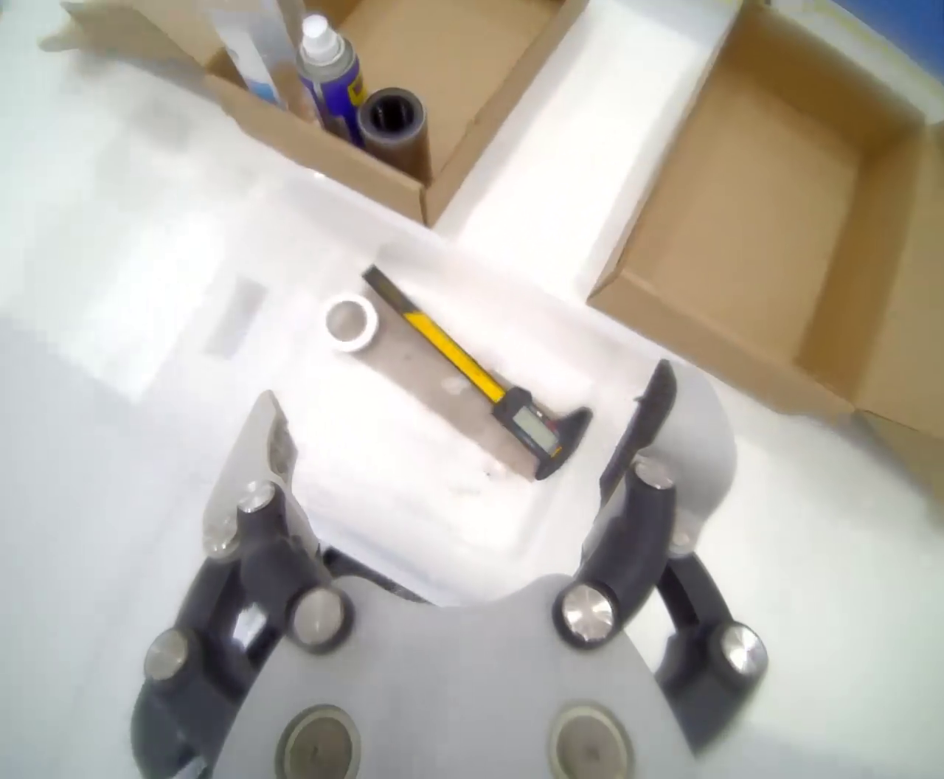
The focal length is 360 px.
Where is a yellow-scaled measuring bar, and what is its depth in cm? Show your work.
Location: (381, 285)
Opposite edges: (366, 271), (500, 397)
Size in pixels = √((500 − 366)² + (397 − 271)²) = 184 px
Physical size ≈ 15.9 cm
Depth = focal length × physical size ÷ size in pixels = 360 × 15.9 ÷ 184 = 31.1 cm
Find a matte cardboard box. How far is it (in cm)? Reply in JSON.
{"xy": [782, 255], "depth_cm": 32.6}
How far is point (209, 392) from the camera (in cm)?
30.5
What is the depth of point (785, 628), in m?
0.294
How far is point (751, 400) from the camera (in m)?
0.313
